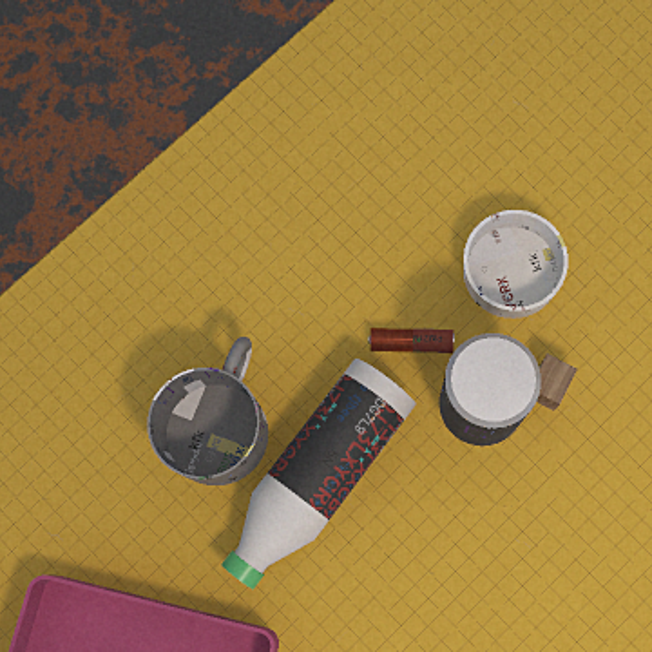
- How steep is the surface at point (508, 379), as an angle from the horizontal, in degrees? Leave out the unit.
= 0
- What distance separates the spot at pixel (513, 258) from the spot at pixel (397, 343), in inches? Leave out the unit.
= 4.7
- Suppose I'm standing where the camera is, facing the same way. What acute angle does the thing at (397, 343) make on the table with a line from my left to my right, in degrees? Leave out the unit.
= 2
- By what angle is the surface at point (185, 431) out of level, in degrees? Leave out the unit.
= 0
